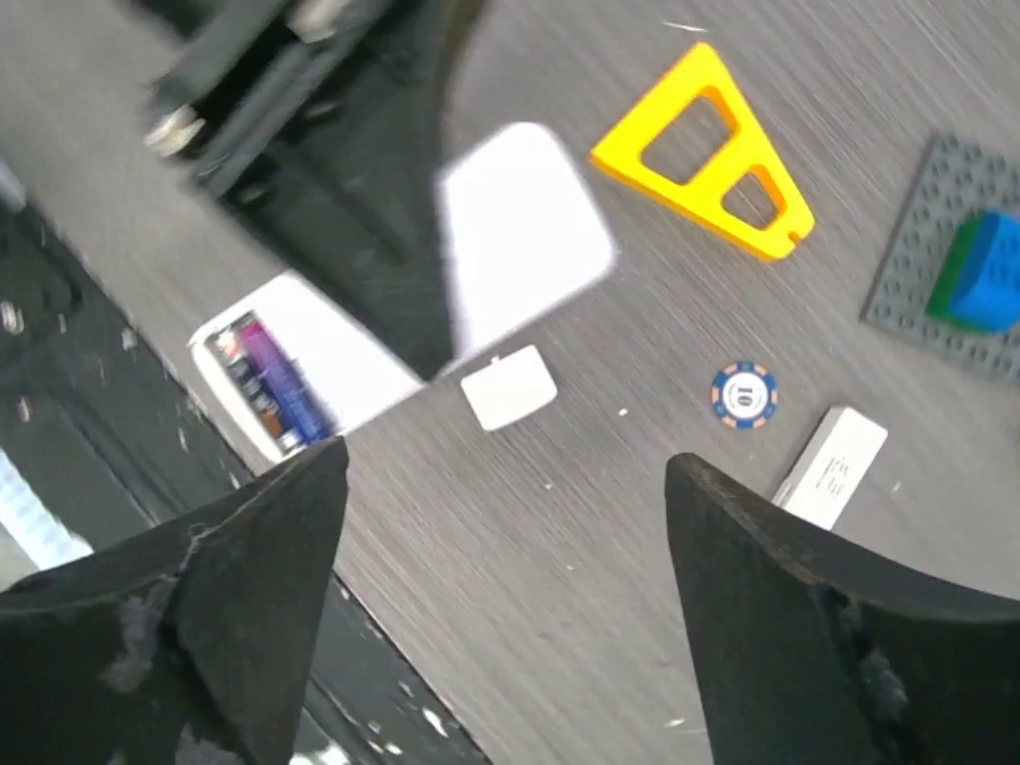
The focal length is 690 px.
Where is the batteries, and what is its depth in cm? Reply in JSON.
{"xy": [268, 383], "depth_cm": 22.2}
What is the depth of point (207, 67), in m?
0.17
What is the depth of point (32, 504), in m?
0.40
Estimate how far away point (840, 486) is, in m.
0.39
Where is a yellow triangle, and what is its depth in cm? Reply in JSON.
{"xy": [700, 74], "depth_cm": 40.5}
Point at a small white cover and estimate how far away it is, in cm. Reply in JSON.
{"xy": [507, 388], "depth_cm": 40.5}
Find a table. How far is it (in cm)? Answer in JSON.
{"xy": [585, 526], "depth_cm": 40.8}
